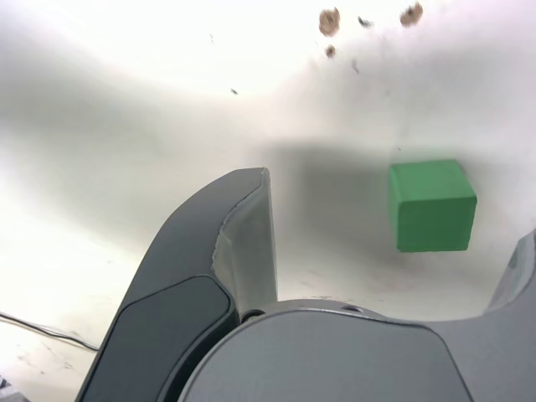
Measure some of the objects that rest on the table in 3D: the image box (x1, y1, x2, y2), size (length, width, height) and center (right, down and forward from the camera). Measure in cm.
green cube: [389, 160, 477, 252]; [4.1, 3.8, 4.2]; [9.4, 0.1, 19.8] cm

